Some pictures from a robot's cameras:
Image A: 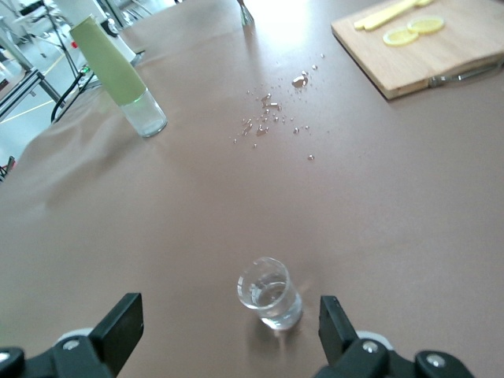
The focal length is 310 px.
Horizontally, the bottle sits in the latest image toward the left.
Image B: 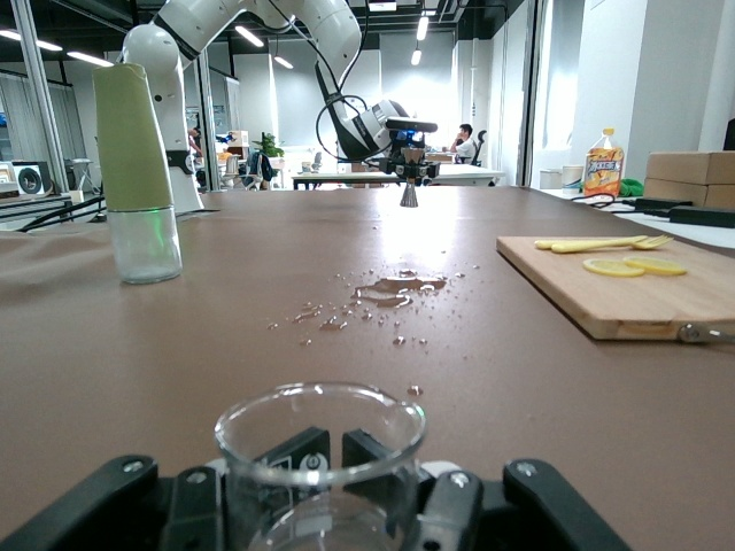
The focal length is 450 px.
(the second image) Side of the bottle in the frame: right.
